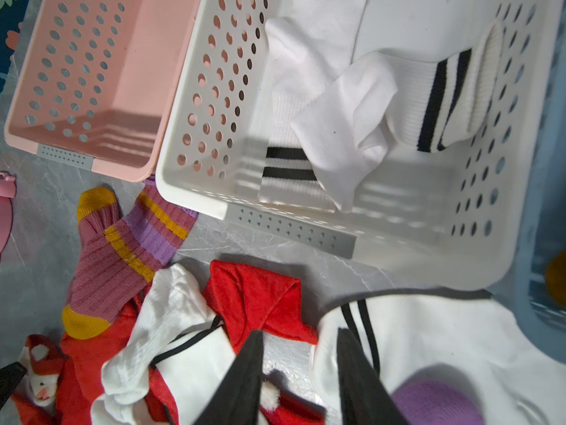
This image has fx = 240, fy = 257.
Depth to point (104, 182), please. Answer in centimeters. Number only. 31.9
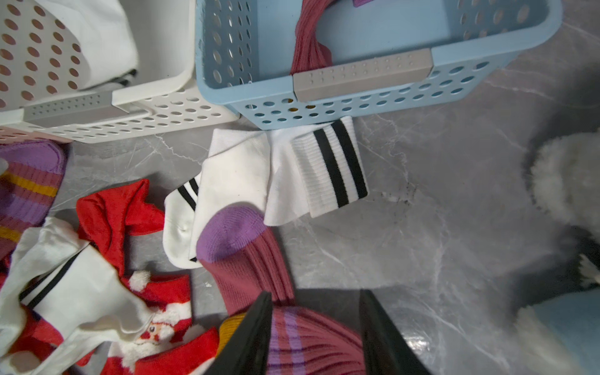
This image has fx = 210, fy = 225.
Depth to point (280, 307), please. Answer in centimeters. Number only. 17.8
